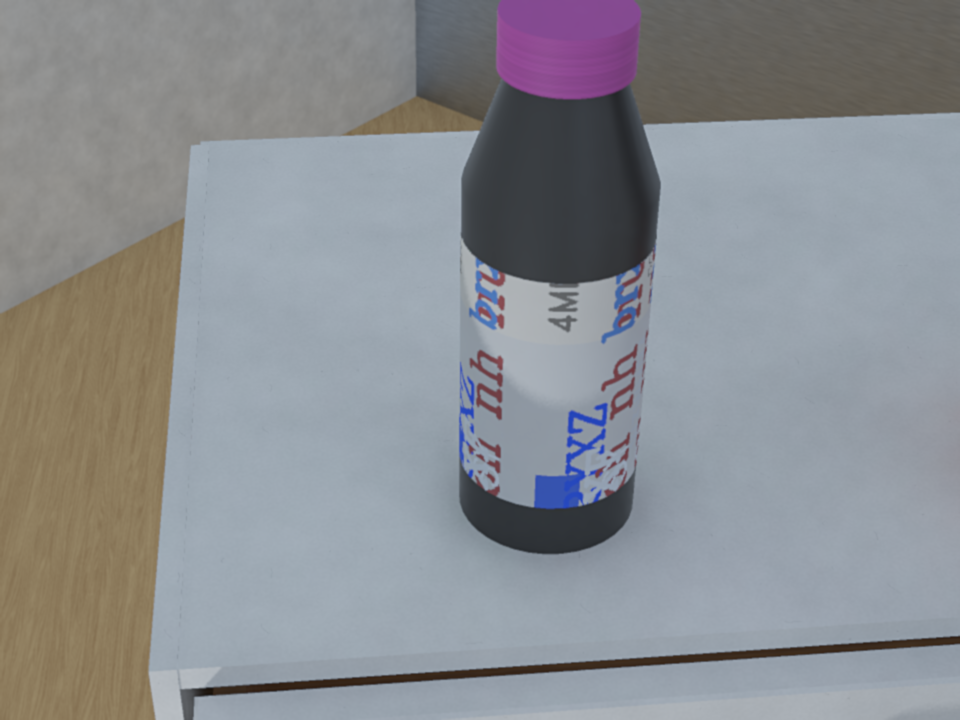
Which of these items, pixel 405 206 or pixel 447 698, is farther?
pixel 405 206

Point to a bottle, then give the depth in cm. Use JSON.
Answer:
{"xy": [556, 280], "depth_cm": 35.4}

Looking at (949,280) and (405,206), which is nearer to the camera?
(949,280)

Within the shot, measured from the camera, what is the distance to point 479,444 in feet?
1.282

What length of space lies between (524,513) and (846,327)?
0.459ft

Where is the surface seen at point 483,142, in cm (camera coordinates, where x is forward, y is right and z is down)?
(35.4, 0.1, -4.7)

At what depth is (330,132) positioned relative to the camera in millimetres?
3869

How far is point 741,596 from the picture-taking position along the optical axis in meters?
0.389

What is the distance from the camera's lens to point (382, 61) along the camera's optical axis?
392.1cm

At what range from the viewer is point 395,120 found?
13.027ft

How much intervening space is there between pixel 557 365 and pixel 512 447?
1.08 inches

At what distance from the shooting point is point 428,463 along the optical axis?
1.405 ft

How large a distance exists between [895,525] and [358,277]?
181mm

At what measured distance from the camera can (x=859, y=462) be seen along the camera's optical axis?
1.414ft

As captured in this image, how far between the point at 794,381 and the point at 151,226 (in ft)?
10.401

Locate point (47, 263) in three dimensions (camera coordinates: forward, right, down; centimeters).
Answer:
(331.9, -88.0, -19.6)

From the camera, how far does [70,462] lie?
113.88 inches

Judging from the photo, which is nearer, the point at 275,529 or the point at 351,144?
the point at 275,529
